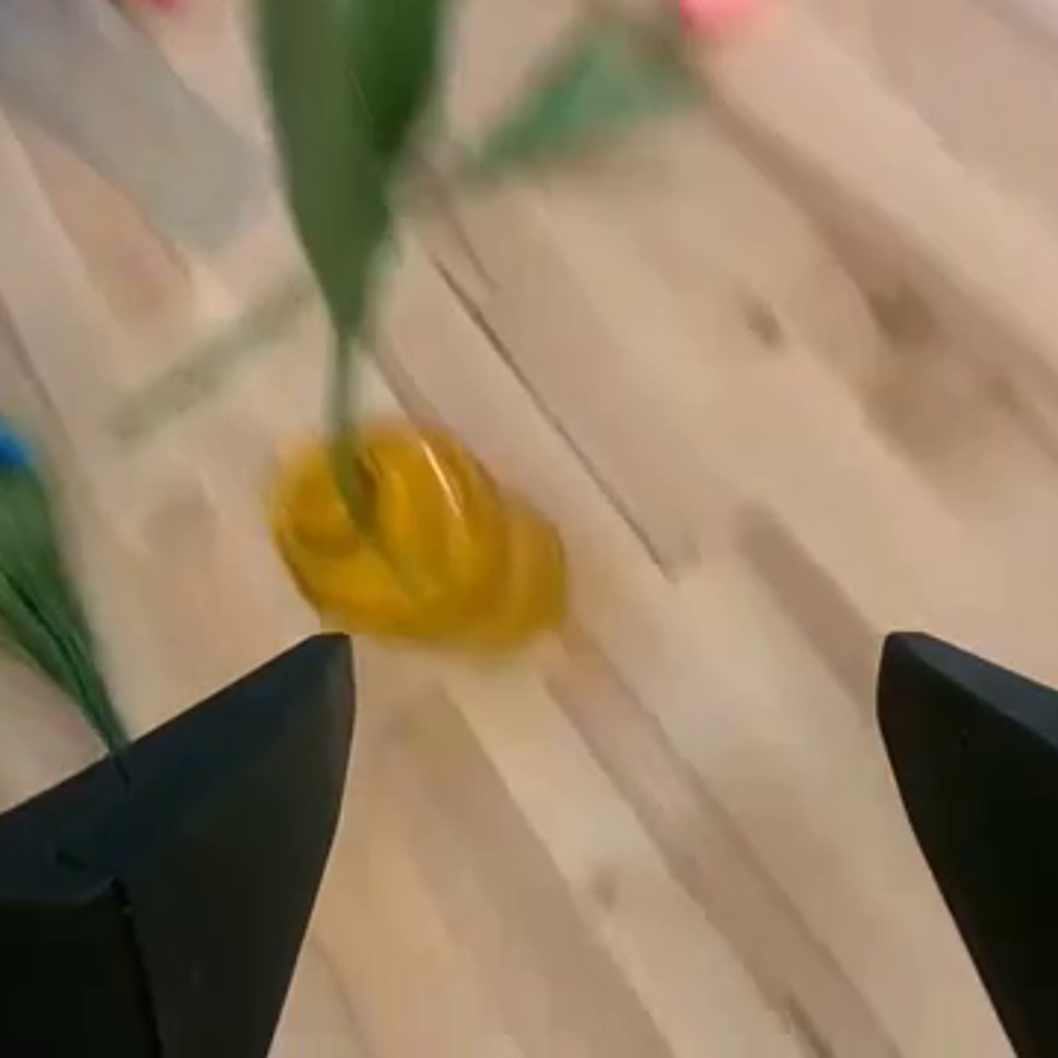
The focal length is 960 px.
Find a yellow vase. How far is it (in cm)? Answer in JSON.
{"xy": [442, 574], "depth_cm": 26.0}
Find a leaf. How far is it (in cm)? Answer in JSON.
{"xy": [609, 77], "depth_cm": 38.6}
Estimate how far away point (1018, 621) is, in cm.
30.1
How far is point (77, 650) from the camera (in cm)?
39.0
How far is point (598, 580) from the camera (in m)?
0.341
